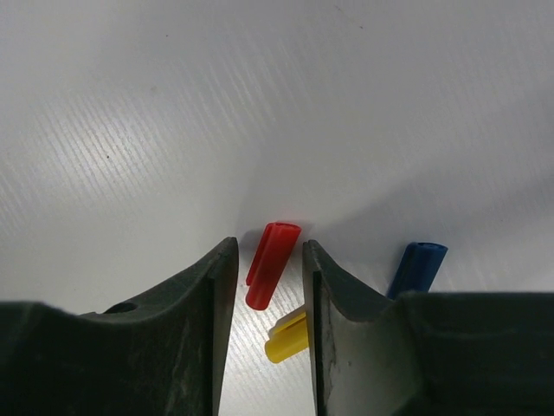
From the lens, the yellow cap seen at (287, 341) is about fifteen centimetres away.
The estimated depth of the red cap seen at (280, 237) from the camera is fourteen centimetres.
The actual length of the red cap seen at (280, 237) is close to four centimetres.
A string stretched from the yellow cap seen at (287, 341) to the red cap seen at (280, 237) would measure five centimetres.
